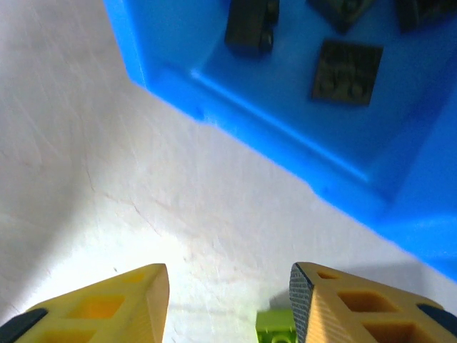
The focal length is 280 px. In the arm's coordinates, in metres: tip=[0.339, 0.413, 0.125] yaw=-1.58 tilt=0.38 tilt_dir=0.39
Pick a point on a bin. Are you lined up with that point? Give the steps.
Bin: pixel (235, 107)
Where the gripper would land: (252, 206)
Offset right in the image ≈ -0.004 m
Offset up in the image ≈ 0.062 m
Image right, in the arm's axes = (cos(yaw), sin(yaw)) = (cos(-1.58), sin(-1.58)) = (-0.009, -1.000)
Image up, in the arm's axes = (-sin(yaw), cos(yaw)) = (1.000, -0.009)
Move = offset right × image right + offset up × image up = -0.004 × (-0.009, -1.000) + 0.062 × (1.000, -0.009) = (0.062, 0.003) m
New position = tip + move = (0.339, 0.413) + (0.062, 0.003) = (0.401, 0.416) m
Length of the move = √(0.062² + 0.003²) = 0.062 m
Lined up (within 0.02 m)? 0.062 ≥ 0.02, so no
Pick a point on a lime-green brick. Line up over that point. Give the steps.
Lime-green brick: pixel (274, 329)
Where the gripper would land: (252, 206)
Offset right in the image ≈ 0.017 m
Offset up in the image ≈ -0.080 m
Image right, in the arm's axes = (cos(yaw), sin(yaw)) = (cos(-1.58), sin(-1.58)) = (-0.009, -1.000)
Image up, in the arm's axes = (-sin(yaw), cos(yaw)) = (1.000, -0.009)
Move = offset right × image right + offset up × image up = 0.017 × (-0.009, -1.000) + (-0.080) × (1.000, -0.009) = (-0.080, -0.016) m
New position = tip + move = (0.339, 0.413) + (-0.080, -0.016) = (0.259, 0.397) m
Length of the move = √((-0.080)² + (-0.016)²) = 0.082 m
Lined up already (within 0.02 m)? 0.082 ≥ 0.02, so no
